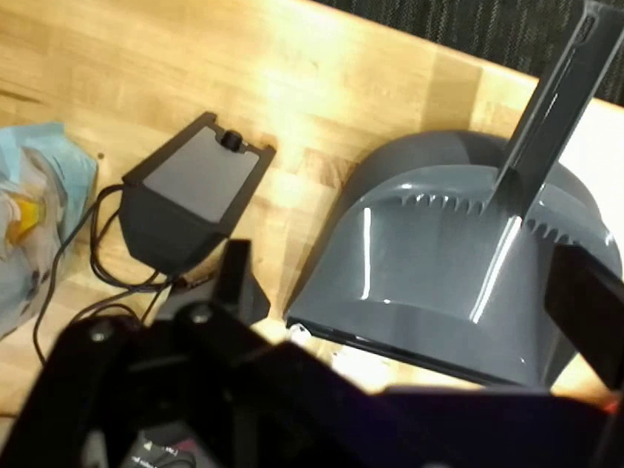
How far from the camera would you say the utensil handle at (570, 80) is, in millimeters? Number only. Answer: 329
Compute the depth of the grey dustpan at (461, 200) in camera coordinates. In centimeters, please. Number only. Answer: 36.1
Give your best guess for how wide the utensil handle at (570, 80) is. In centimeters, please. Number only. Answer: 3.2
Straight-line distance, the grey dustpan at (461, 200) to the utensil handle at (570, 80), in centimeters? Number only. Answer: 9.7
